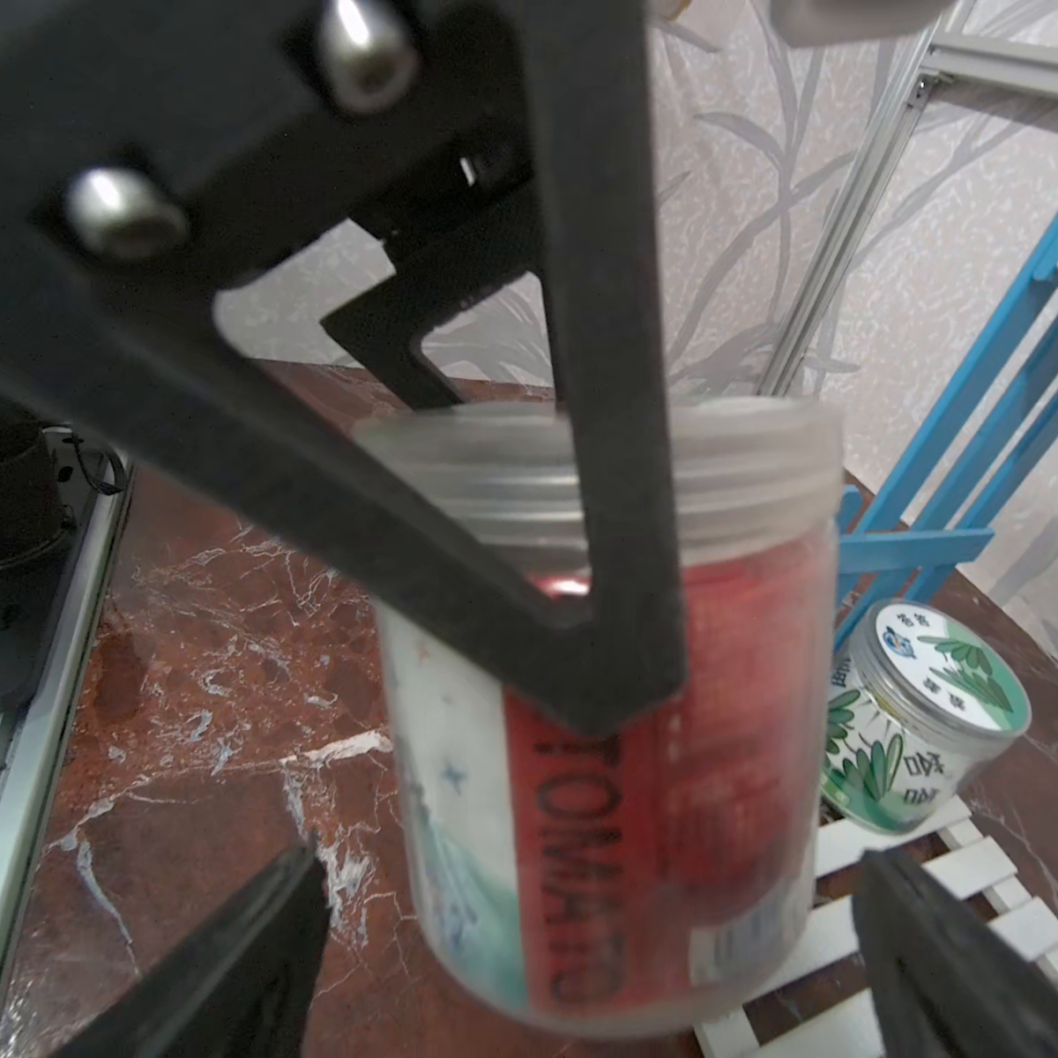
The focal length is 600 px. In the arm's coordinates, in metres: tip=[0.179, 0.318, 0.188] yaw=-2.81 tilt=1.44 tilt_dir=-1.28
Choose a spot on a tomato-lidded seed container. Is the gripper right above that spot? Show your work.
Tomato-lidded seed container: pixel (611, 865)
Spot straight below the gripper: (593, 873)
Error right in the image ~ -0.001 m
Error up in the image ~ -0.006 m
Image right, in the arm's axes = (cos(yaw), sin(yaw)) = (cos(-2.81), sin(-2.81)) = (-0.946, -0.326)
Image up, in the arm's axes = (-sin(yaw), cos(yaw)) = (0.326, -0.946)
Move = error right * image right + error up * image up = -0.001 * (-0.946, -0.326) + (-0.006) * (0.326, -0.946) = (-0.001, 0.006) m
Goal = tip + move = (0.179, 0.318) + (-0.001, 0.006) = (0.178, 0.324) m
Length of the move = sqrt((-0.001)**2 + 0.006**2) = 0.006 m
Lined up (within 0.02 m)? 0.006 < 0.02, so yes
